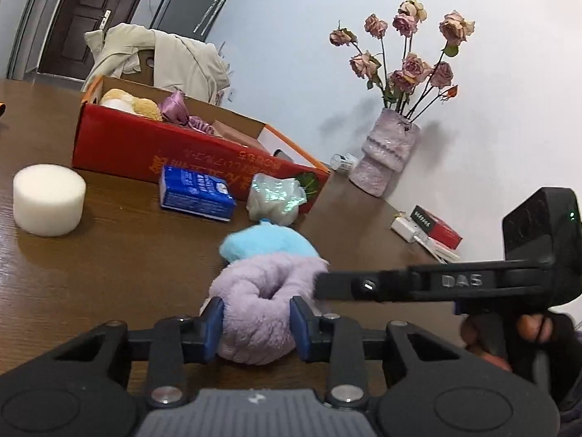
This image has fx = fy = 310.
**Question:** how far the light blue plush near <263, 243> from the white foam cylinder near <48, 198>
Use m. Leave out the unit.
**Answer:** 0.169

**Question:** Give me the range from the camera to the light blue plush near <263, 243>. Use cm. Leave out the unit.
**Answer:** 25.1

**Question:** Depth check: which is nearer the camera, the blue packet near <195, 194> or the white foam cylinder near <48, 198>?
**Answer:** white foam cylinder

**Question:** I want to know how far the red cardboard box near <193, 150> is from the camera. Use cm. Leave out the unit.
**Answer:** 31.9

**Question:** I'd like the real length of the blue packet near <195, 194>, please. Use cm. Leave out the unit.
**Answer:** 7.7

